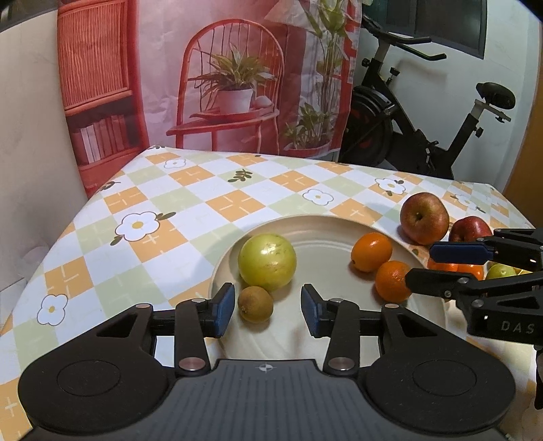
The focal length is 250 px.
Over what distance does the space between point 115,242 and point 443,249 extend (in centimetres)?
32.1

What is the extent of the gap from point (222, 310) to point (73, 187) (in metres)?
0.975

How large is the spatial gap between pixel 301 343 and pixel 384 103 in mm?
1320

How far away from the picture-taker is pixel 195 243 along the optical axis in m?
0.255

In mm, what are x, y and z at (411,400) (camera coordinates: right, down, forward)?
(34, 40, 42)

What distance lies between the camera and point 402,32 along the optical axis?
3.492 feet

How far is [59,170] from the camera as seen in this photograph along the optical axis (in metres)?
0.676

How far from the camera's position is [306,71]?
2.909 feet

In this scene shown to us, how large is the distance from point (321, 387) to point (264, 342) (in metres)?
0.126

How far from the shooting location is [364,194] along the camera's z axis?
0.360 metres

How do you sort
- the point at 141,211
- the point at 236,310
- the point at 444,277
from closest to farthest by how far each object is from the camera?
1. the point at 444,277
2. the point at 236,310
3. the point at 141,211

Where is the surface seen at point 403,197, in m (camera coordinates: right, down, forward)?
(0.223, -0.052, 0.369)

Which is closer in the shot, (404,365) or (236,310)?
(404,365)

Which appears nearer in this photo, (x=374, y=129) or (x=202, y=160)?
(x=202, y=160)

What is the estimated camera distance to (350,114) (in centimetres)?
127.1

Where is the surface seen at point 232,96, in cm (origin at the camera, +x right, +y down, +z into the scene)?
(-11.1, -43.3, 74.7)

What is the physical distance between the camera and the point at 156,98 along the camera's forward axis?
58.2 cm

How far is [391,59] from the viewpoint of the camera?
116.3 cm

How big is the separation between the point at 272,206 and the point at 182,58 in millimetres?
563

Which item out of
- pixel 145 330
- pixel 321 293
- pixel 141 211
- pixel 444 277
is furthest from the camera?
pixel 141 211

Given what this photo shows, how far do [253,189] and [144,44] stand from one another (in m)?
0.524

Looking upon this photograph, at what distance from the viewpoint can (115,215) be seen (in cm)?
28.3

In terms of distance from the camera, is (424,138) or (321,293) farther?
(424,138)
